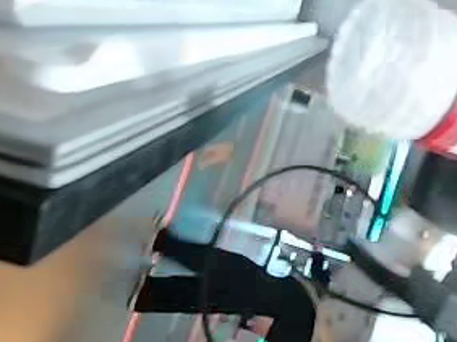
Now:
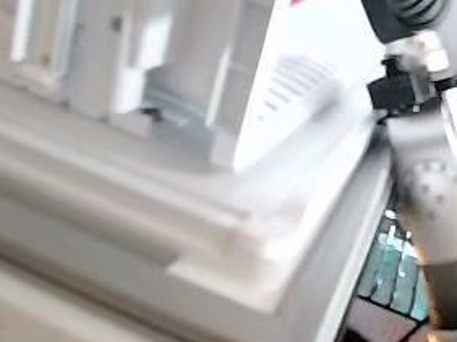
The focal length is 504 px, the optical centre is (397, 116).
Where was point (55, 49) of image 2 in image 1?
out of view
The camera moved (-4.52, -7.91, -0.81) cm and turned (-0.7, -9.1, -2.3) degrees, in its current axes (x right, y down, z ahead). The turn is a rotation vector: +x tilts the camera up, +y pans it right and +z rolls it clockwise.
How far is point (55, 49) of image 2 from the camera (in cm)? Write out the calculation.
In image 1: out of view, so can't triangulate
Depth by eye ≈ 27.8 cm
